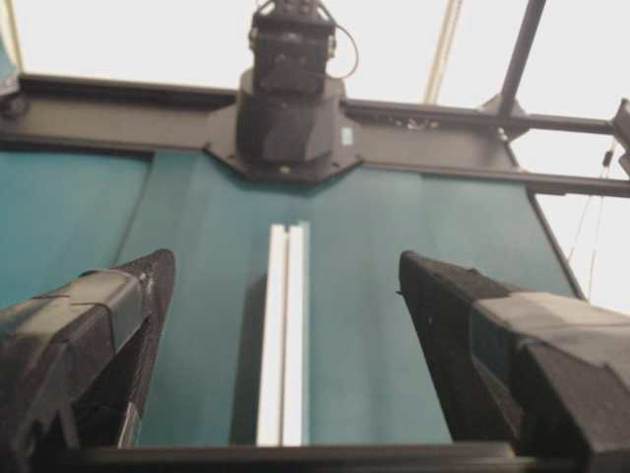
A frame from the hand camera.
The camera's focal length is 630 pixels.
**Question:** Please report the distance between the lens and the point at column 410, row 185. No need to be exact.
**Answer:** 74 centimeters.

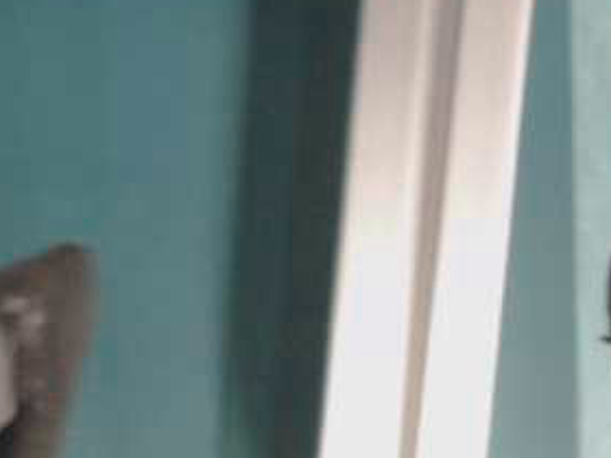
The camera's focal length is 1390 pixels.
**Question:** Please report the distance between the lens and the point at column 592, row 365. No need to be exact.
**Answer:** 30 centimeters.

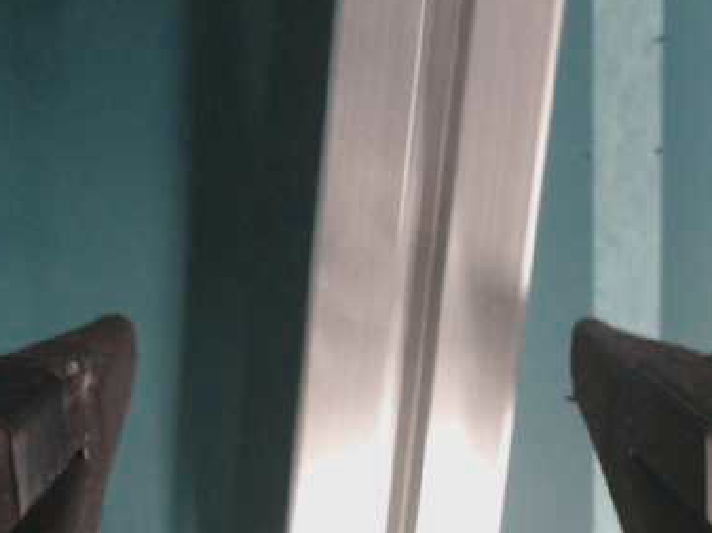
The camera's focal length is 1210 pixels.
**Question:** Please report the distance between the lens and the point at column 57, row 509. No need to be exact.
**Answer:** 13 centimeters.

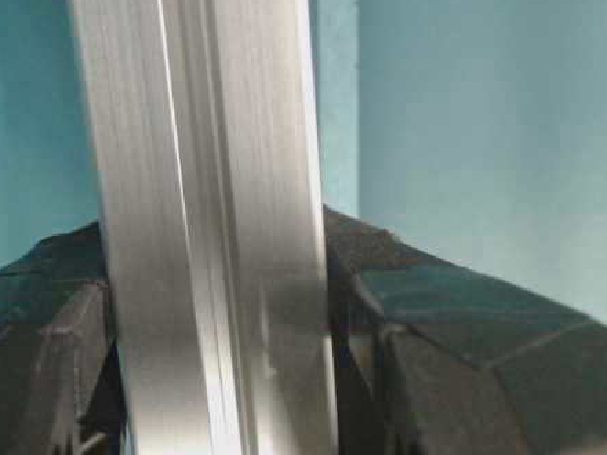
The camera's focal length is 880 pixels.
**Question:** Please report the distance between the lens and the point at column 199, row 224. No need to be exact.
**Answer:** 12 centimeters.

